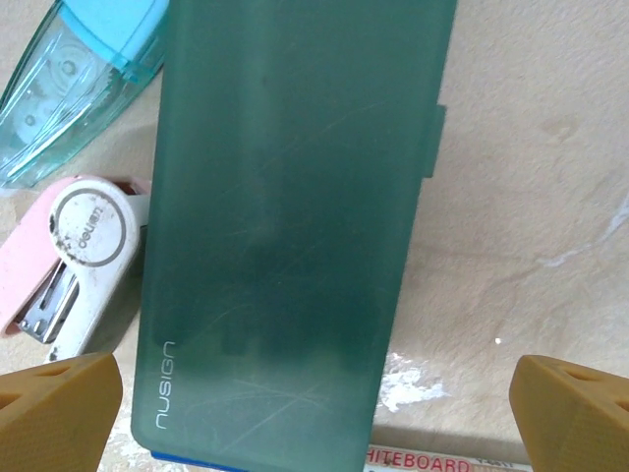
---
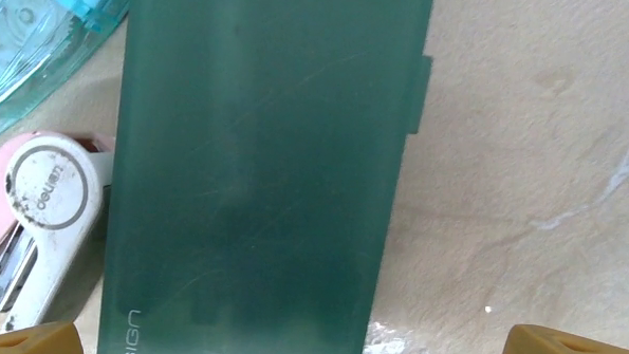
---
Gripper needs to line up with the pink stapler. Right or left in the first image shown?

Left

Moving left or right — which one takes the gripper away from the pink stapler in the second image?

Right

